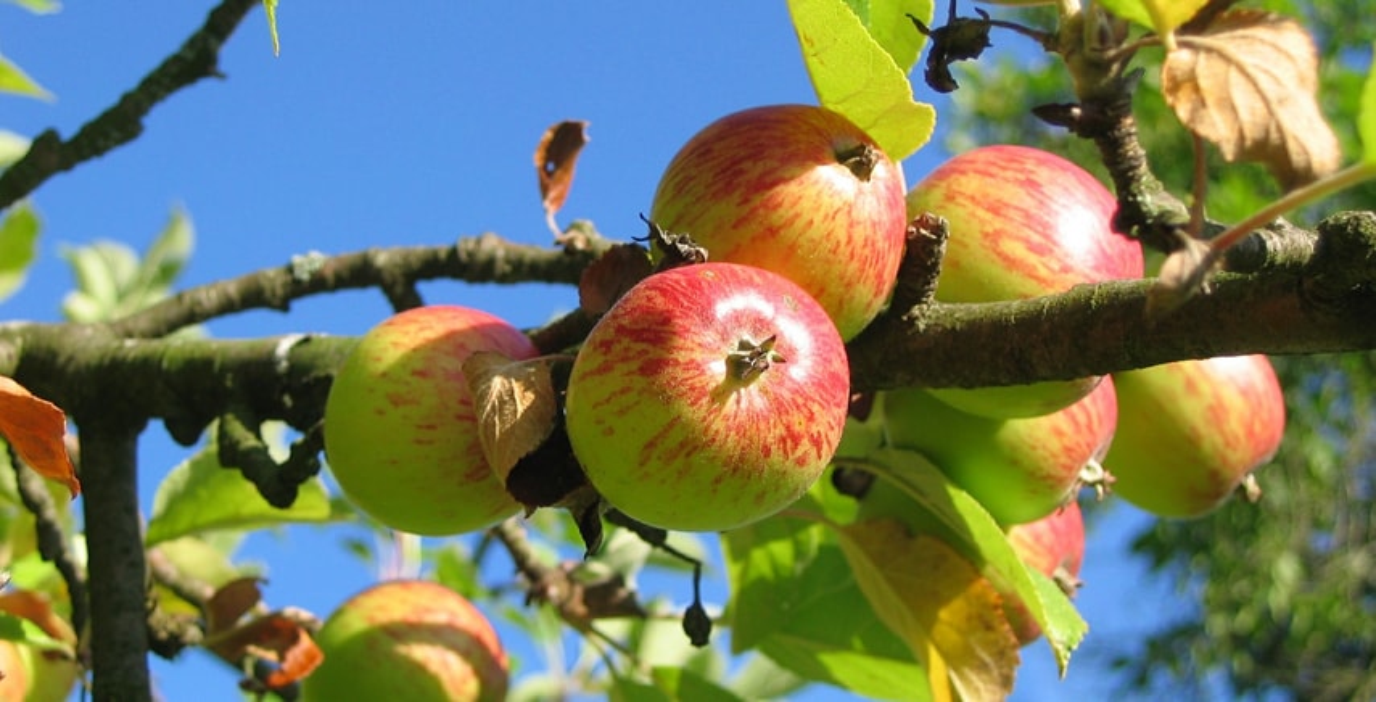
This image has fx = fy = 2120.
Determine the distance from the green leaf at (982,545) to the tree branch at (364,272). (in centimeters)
27.0 centimeters

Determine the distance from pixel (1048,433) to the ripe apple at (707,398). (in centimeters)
17.6 centimeters

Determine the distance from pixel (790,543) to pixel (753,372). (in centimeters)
28.4 centimeters

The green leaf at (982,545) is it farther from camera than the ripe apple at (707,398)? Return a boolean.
true

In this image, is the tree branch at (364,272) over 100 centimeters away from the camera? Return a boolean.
false

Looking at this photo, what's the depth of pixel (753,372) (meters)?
0.492 meters

